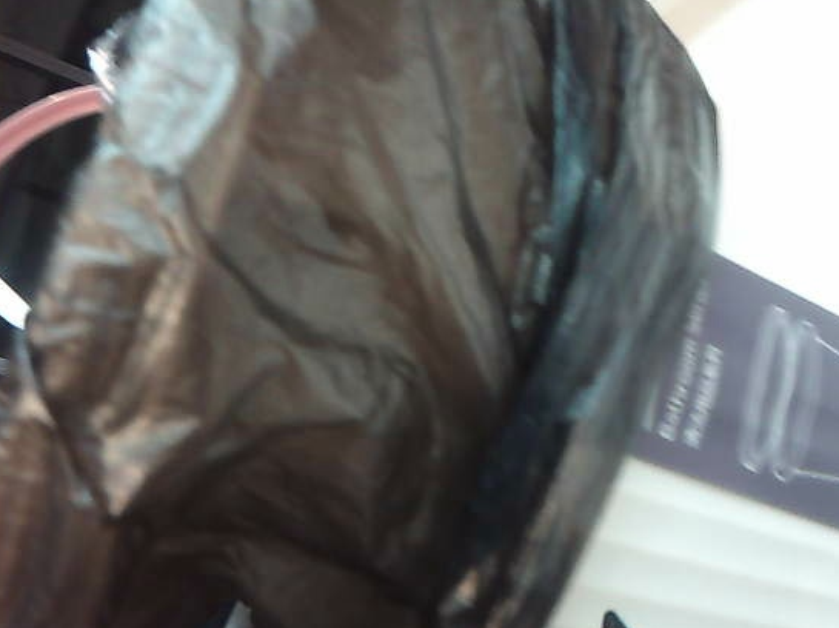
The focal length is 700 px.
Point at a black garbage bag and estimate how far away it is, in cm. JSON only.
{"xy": [373, 276], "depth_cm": 9.0}
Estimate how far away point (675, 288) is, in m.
0.116
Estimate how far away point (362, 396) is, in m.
0.090
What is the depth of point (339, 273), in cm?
8.8
